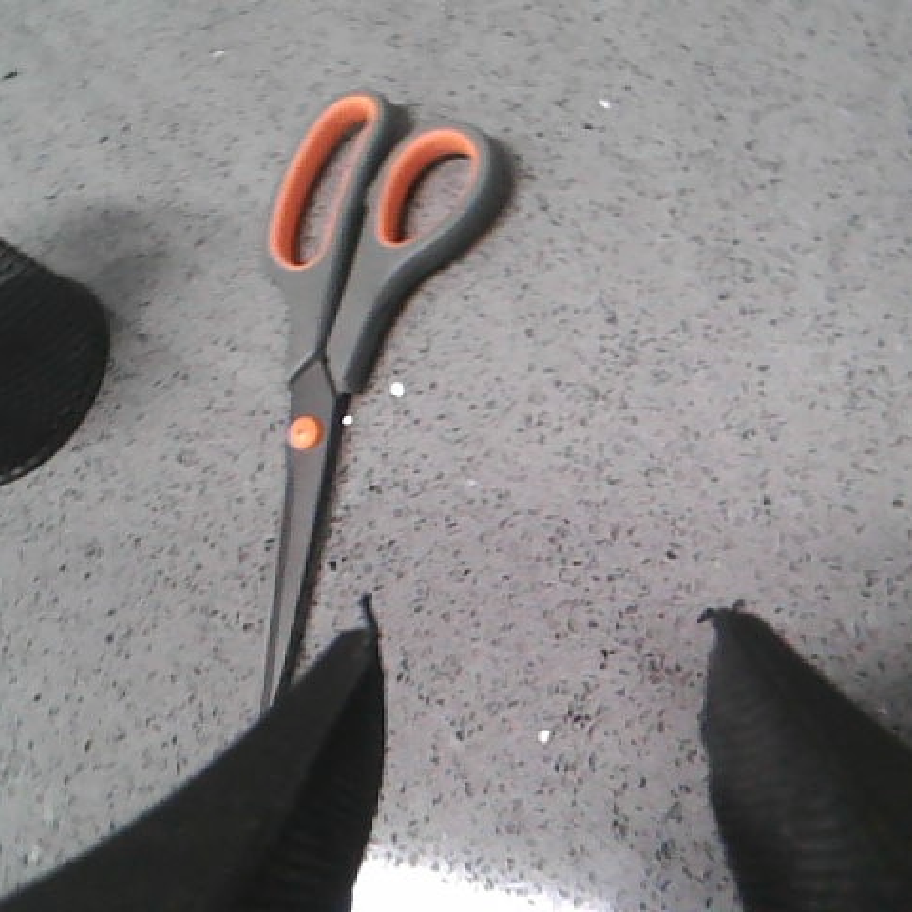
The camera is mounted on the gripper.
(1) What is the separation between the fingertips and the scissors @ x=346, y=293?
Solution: The gap is 19.3 cm.
